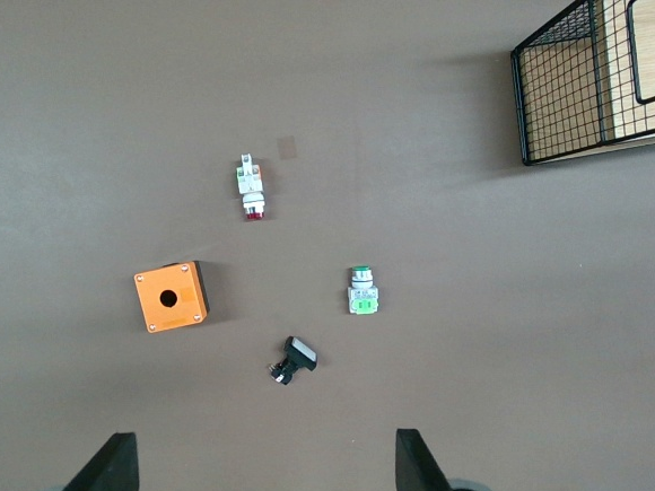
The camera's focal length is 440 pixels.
**Question:** Verify: width of the orange box > 18 centimetres?
**Answer:** No.

